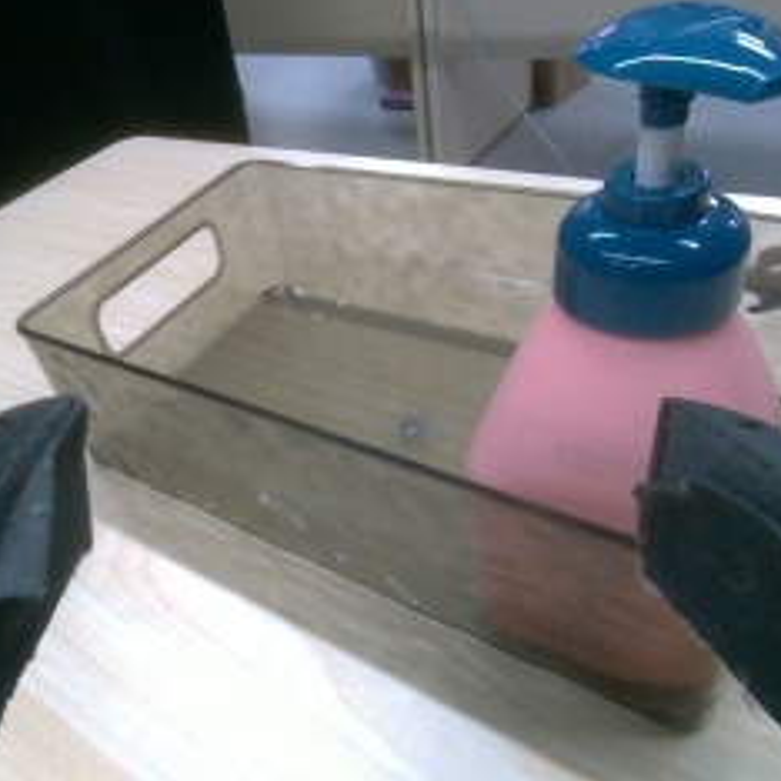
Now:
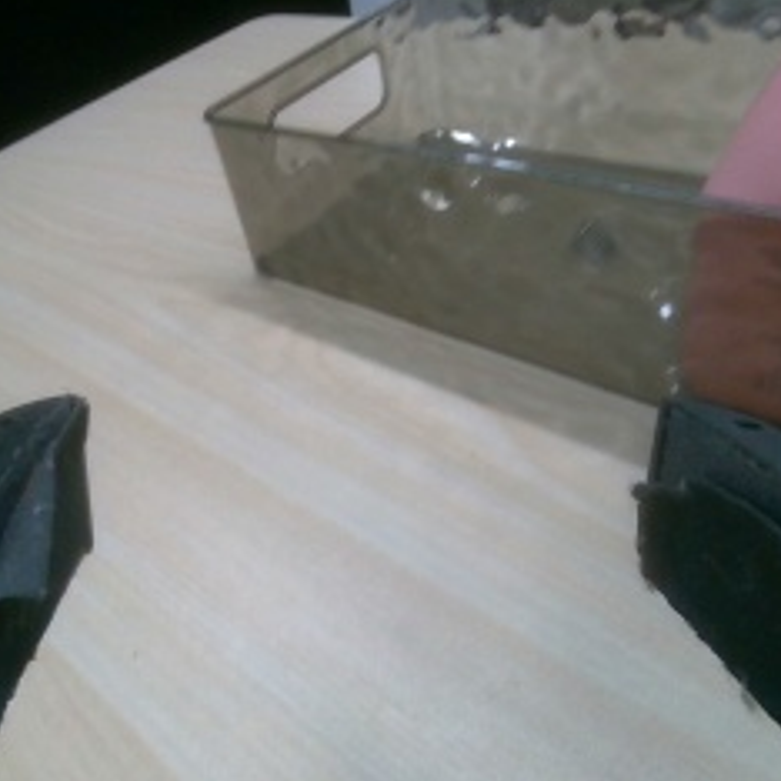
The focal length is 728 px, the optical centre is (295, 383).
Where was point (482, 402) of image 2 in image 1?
[300, 623]
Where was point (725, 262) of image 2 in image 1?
[490, 532]
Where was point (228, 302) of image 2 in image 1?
hidden
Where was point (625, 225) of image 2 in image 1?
[399, 488]
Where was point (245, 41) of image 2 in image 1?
[111, 168]
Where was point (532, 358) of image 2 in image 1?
[348, 574]
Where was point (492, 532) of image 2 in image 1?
out of view
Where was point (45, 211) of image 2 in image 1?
out of view
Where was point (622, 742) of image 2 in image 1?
out of view
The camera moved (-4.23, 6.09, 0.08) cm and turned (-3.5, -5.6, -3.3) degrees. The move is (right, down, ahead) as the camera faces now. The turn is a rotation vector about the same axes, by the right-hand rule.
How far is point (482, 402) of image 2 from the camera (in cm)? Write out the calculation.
Match in image 1: (300, 623)
Lens distortion: small
Corrected for the turn = (300, 623) rotated by (3.5, 5.6, 3.3) degrees = (358, 577)
Disparity in y = 577 - 402 = 175 px
Pixels from centre = 577 - 383 = 194 px
Depth = (focal length * move down - pixels from centre * move ahead) / disparity = (728 * 6.09 - 194 * 0.08) / 175 = (4433.52 - 15.52) / 175 = 4418 / 175 = 25.2 cm
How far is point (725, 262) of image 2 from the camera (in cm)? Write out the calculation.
Match in image 1: (490, 532)
Lens distortion: small
Corrected for the turn = (490, 532) rotated by (3.5, 5.6, 3.3) degrees = (558, 503)
Disparity in y = 503 - 262 = 241 px
Pixels from centre = 503 - 383 = 120 px
Depth = (focal length * move down - pixels from centre * move ahead) / disparity = (728 * 6.09 - 120 * 0.08) / 241 = (4433.52 - 9.6) / 241 = 4423.92 / 241 = 18.4 cm
